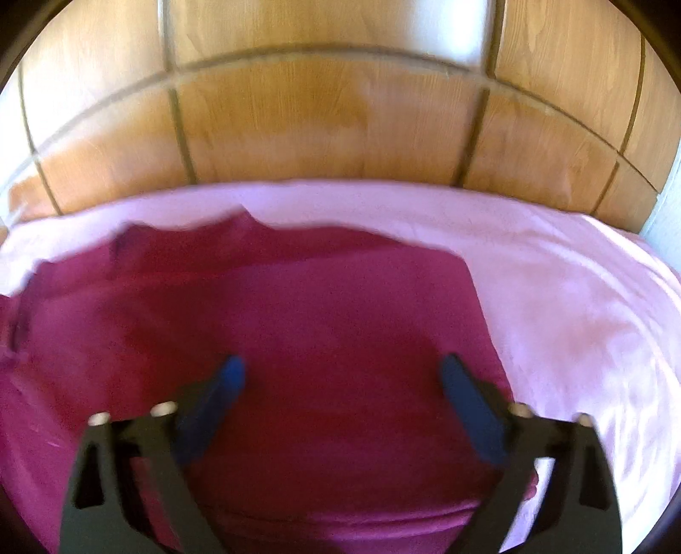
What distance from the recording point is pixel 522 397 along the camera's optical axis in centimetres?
12.8

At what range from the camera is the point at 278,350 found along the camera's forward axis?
0.451 ft

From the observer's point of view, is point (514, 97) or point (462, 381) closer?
point (462, 381)

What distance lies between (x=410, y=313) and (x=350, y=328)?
38mm

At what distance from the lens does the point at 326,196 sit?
0.275m

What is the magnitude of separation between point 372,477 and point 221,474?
0.071m

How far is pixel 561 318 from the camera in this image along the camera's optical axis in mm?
173

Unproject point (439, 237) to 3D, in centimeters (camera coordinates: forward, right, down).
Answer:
(23.6, 9.5, -4.6)

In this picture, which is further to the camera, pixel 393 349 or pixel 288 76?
pixel 288 76

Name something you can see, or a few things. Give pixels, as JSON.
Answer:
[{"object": "pale pink sheet", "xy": [574, 298]}]

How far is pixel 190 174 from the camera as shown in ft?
1.032

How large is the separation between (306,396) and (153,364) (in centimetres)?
9.3

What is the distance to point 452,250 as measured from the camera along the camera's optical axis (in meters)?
0.224

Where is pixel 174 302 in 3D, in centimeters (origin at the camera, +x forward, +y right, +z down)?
(14.9, -11.1, 1.1)

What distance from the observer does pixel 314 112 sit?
0.873 feet

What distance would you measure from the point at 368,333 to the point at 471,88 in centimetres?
32.2

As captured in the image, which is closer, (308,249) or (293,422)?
(293,422)

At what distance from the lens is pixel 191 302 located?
15.0 centimetres
